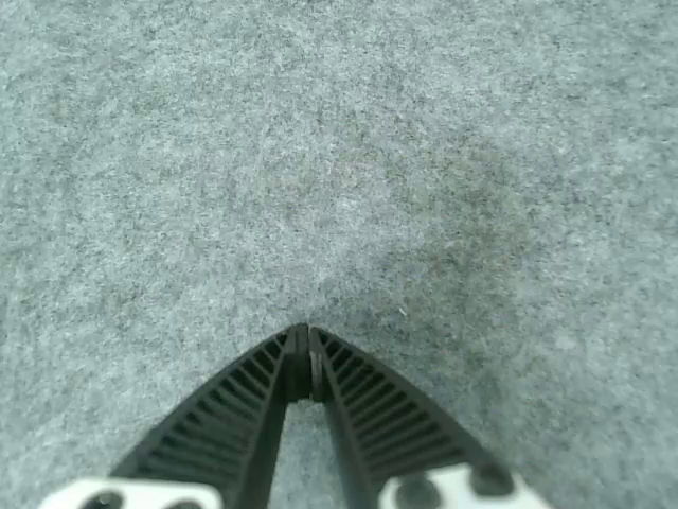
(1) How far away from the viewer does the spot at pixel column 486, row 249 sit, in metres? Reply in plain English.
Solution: The depth of the spot at pixel column 486, row 249 is 0.172 metres.
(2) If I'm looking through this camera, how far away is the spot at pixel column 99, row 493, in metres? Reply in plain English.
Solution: From the lens, the spot at pixel column 99, row 493 is about 0.068 metres away.
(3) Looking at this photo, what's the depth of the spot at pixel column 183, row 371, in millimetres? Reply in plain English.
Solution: Looking through the camera, the spot at pixel column 183, row 371 is about 158 millimetres away.
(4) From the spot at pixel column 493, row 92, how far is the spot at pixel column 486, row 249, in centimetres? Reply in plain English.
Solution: The distance separating the spot at pixel column 493, row 92 and the spot at pixel column 486, row 249 is roughly 6.8 centimetres.
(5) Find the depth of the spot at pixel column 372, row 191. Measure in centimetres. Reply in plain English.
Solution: In camera coordinates, the spot at pixel column 372, row 191 has a depth of 17.9 centimetres.
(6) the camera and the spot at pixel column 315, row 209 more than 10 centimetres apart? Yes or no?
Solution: yes
